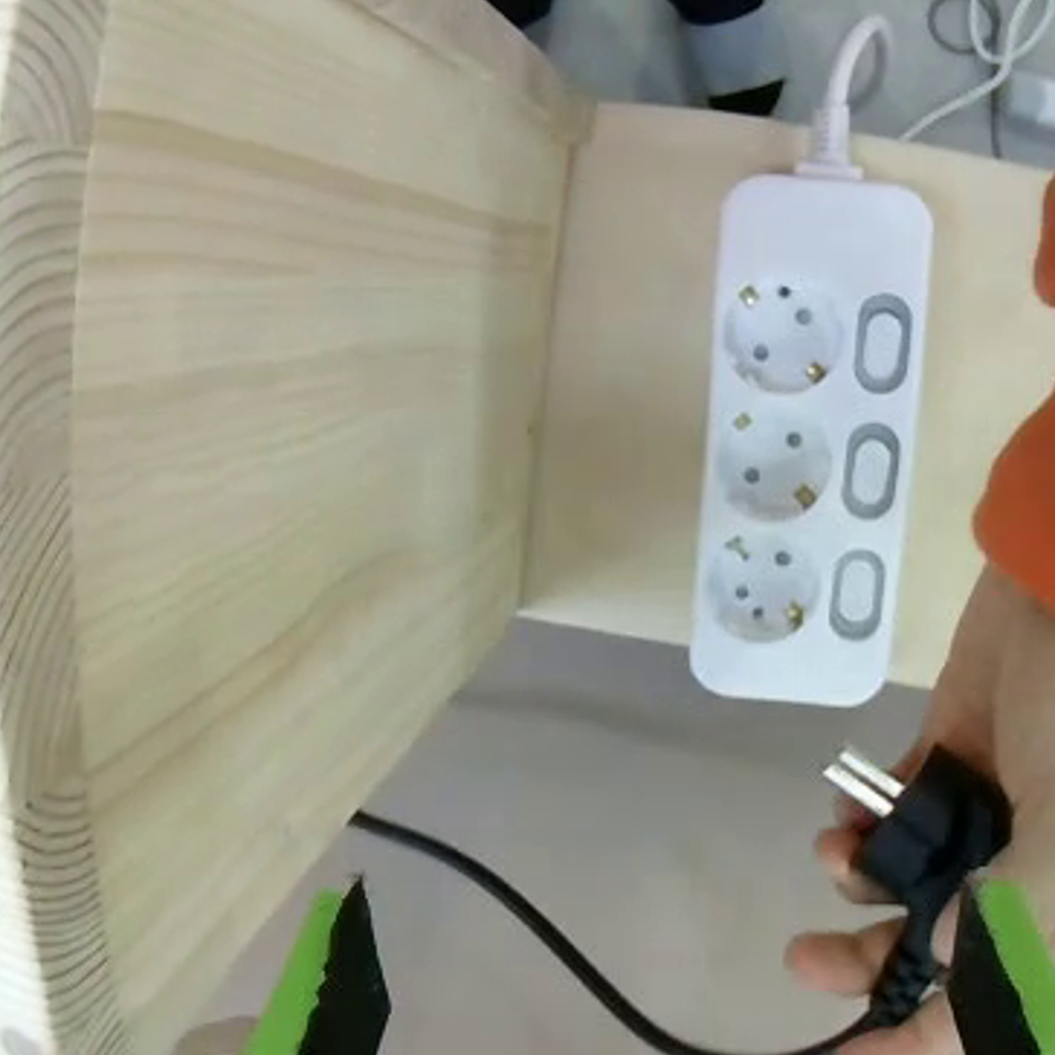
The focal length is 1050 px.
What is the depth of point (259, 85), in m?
0.14
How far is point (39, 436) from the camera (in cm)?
11.2
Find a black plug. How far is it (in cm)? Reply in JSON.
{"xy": [963, 836], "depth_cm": 25.1}
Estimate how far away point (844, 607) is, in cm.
35.1
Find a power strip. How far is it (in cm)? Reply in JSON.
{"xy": [827, 256], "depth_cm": 32.0}
